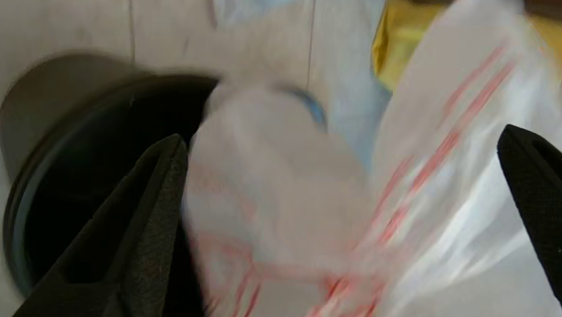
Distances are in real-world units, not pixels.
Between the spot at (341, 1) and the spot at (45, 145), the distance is 58.0 centimetres.
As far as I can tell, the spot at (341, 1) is 74.8 centimetres from the camera.
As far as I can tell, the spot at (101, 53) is 55.3 centimetres from the camera.
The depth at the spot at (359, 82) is 85.3 centimetres.
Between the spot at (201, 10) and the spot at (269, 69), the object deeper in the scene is the spot at (269, 69).
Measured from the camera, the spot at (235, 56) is 66.2 centimetres away.
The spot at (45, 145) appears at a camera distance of 30.1 centimetres.
